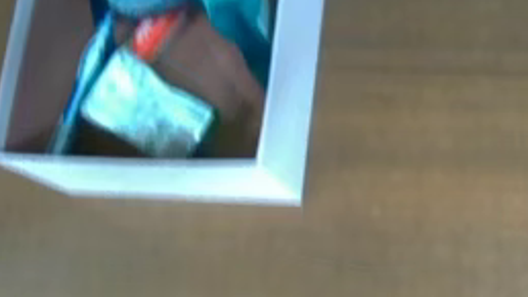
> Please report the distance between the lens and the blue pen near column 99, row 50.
51.7 centimetres
